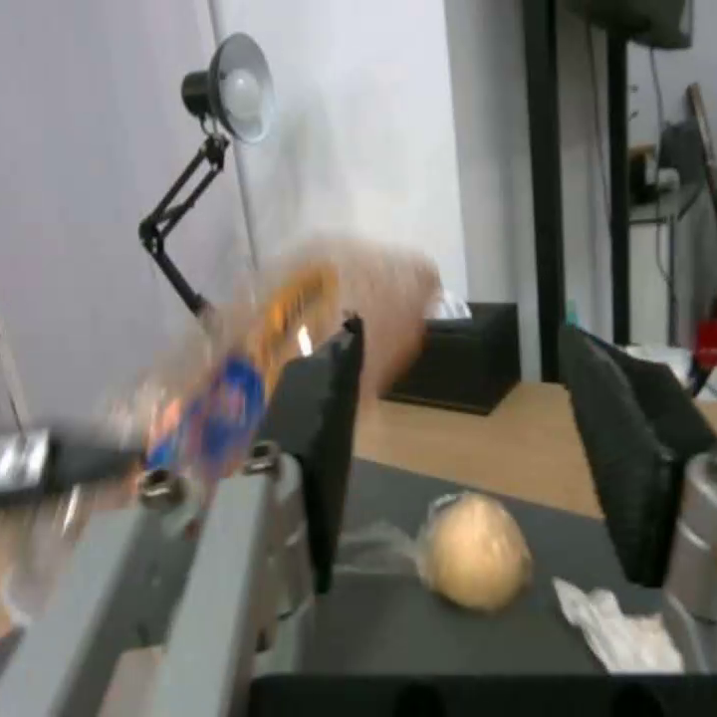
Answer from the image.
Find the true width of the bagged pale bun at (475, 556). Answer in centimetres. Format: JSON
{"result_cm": 8}

